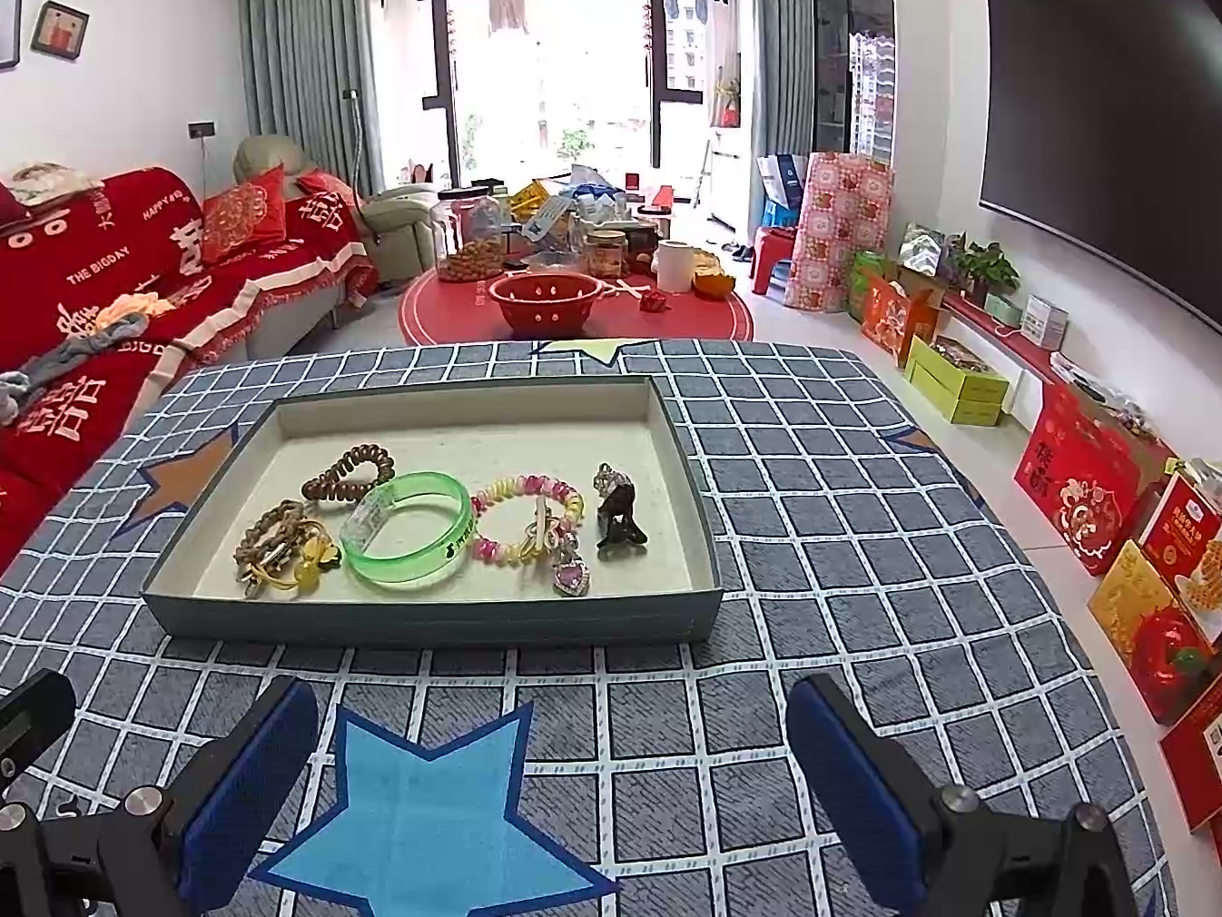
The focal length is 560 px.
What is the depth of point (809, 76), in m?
2.202
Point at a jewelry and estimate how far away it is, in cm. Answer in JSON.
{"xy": [330, 486], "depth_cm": 32.3}
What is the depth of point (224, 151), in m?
2.216
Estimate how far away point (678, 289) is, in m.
1.036
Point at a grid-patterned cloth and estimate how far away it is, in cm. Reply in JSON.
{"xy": [864, 563], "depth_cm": 28.1}
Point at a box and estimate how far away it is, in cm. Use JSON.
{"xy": [965, 391], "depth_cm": 142.2}
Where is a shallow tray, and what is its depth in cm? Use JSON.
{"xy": [481, 432], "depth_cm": 39.4}
